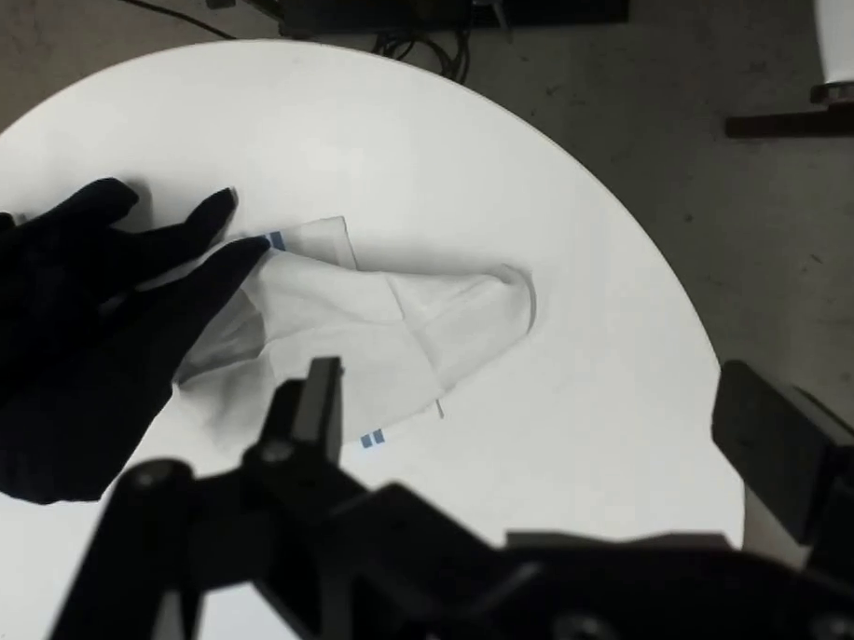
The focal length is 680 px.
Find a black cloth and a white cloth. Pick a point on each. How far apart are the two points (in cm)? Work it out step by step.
Black cloth: at (14, 343), depth: about 47.5 cm
White cloth: at (349, 343), depth: about 64.4 cm
Difference in the image plane: about 22.1 cm
Depth difference = 64.4 - 47.5 = 16.9 cm
Distance = sqrt(difference in the image plane^2 + depth difference^2) = sqrt(22.1^2 + 16.9^2) = 27.8 cm
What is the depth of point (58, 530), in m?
0.79
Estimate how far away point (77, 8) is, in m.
1.44
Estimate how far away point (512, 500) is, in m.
0.68
